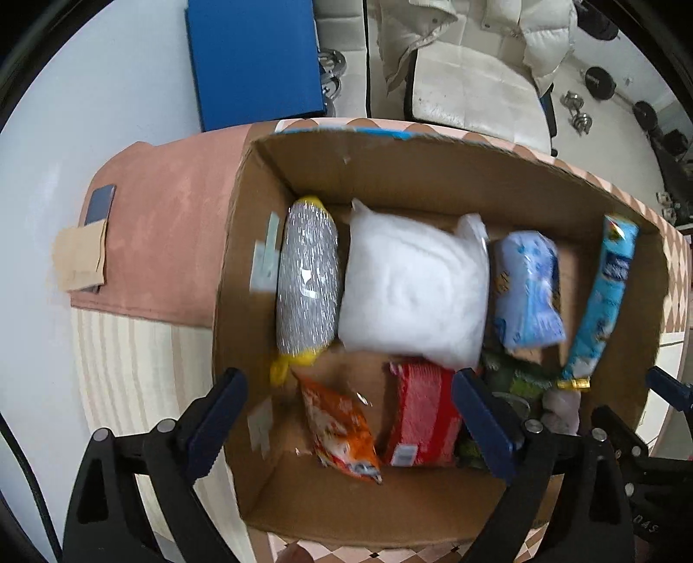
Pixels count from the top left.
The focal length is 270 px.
Prompt: The white pillow bag at (x=411, y=286) or the pink mat at (x=173, y=225), which one's closer?
Response: the white pillow bag

Prompt: Can you measure the orange packet at (x=342, y=428) to the pale blue pack at (x=526, y=290), in cm?
Response: 17.4cm

Prompt: Distance of the pale blue pack at (x=526, y=290) from the lens, in cm?
Response: 17.2cm

Prompt: Does the silver roll at (x=307, y=277) appear closer to the camera than the box at (x=242, y=242) in this picture? Answer yes or no.
Response: no

Prompt: For the spot at (x=397, y=235) and the spot at (x=280, y=84), whose distance to the camera is larger?
Response: the spot at (x=280, y=84)

Prompt: Now find how far the white pillow bag at (x=411, y=286) is from the pink mat at (x=173, y=225). Use cm.
Response: 25.0cm

